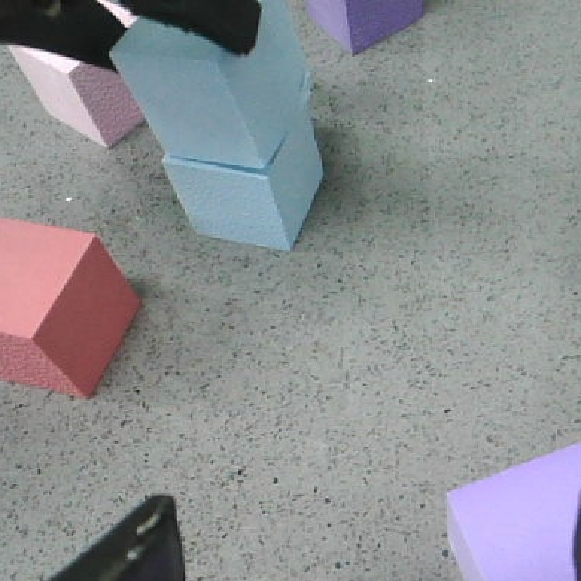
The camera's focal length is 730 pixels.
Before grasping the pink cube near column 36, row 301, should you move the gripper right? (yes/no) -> no
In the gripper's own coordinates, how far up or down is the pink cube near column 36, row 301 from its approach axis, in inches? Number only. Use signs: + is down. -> 1.2
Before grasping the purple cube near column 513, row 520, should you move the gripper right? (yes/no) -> yes
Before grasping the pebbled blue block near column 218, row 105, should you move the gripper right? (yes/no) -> no
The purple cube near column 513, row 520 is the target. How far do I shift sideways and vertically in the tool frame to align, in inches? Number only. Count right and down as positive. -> [1.9, 3.2]
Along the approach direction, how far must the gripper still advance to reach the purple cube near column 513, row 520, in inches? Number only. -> 5.0
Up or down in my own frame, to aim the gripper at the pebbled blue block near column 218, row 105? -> up
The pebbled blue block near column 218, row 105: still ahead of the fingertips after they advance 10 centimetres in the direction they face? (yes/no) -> yes
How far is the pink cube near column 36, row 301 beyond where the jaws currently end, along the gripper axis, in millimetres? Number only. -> 224
